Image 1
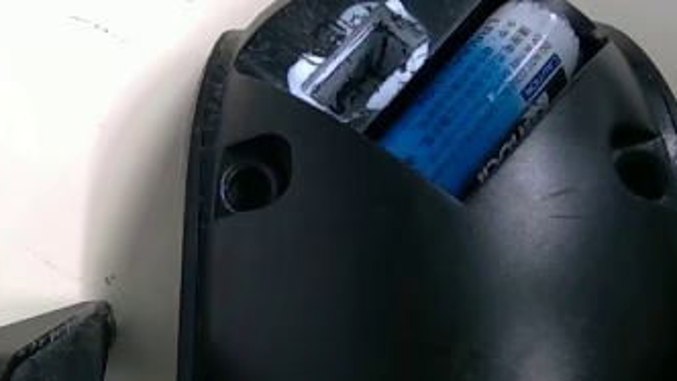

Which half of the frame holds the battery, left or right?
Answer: right
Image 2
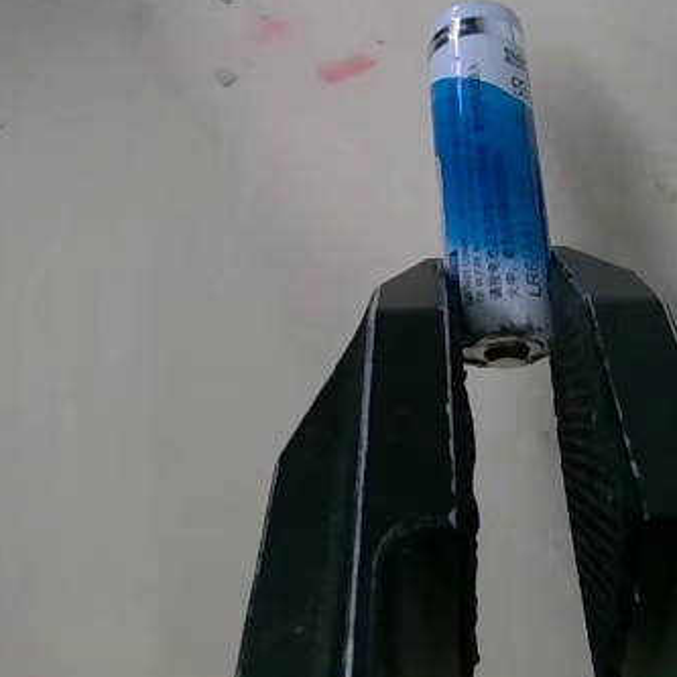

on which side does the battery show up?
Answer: right
